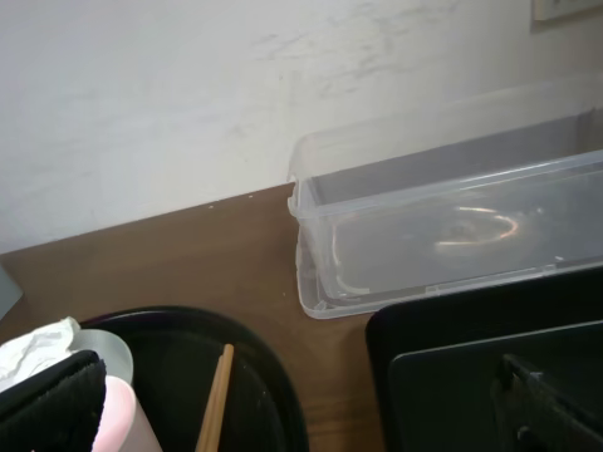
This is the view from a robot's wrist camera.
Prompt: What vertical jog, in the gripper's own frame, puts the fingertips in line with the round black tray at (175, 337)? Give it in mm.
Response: 179 mm down.

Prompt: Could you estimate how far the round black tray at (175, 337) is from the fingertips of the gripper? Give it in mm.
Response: About 309 mm.

